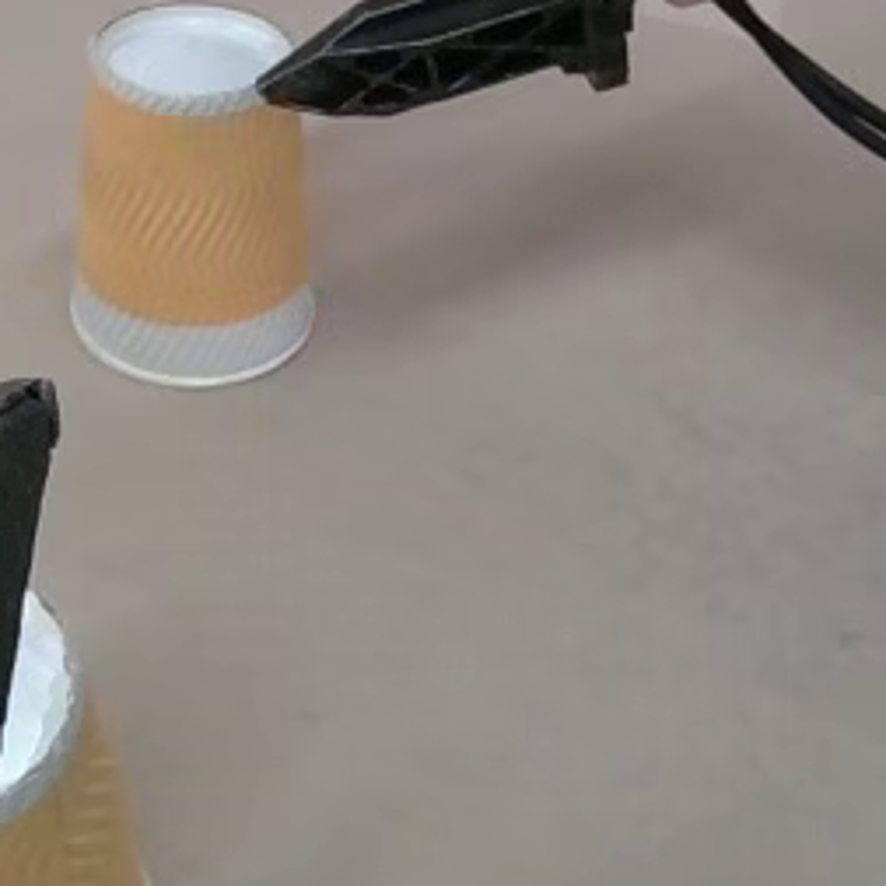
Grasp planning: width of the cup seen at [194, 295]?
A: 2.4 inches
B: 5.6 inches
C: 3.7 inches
A
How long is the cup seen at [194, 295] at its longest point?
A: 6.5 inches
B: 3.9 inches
B
